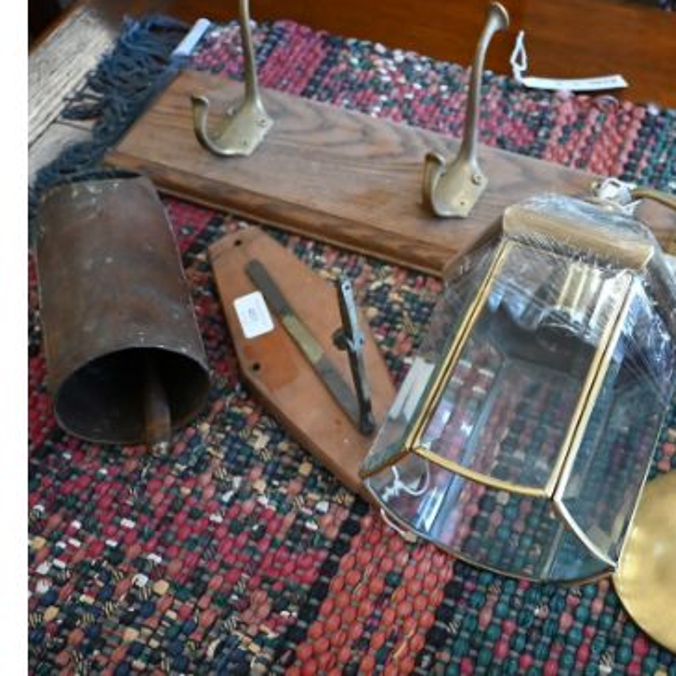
Which is more close to camera, the brass lantern frame at pixel [591, 381] or the copper cylindrical vessel at pixel [116, 312]?
a) the brass lantern frame
b) the copper cylindrical vessel
a
The oak mounting board at pixel [387, 199] — depth?
a) 0.76 m
b) 1.44 m
c) 0.21 m
d) 0.40 m
b
which of the point at [162, 114] and the point at [662, 331] does the camera see from farther away
a) the point at [162, 114]
b) the point at [662, 331]
a
which one closer to camera, the brass and glass lantern at pixel [537, 396] or the point at [641, 173]?
a) the point at [641, 173]
b) the brass and glass lantern at pixel [537, 396]
b
Give the depth of the point at [363, 257] relative to the camera.
a) 1.44 m
b) 2.59 m
a
